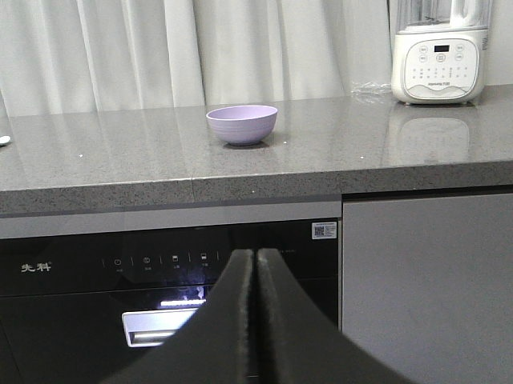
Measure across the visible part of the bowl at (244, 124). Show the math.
Physical size ≈ 11.6 cm
Opposite edges: (210, 127), (274, 123)
Size in the image = √((274 - 210)² + (127 - 123)²) = 64 px
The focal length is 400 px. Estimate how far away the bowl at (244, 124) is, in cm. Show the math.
Depth = focal length × physical size / size in the image = 400 × 11.6 / 64 = 72.5 cm
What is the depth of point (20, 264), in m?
0.669
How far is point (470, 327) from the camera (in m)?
0.706
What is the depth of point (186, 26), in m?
1.123
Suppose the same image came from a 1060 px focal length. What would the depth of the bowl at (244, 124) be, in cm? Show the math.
Depth = focal length × physical size / size in the image = 1060 × 11.6 / 64 = 192.1 cm
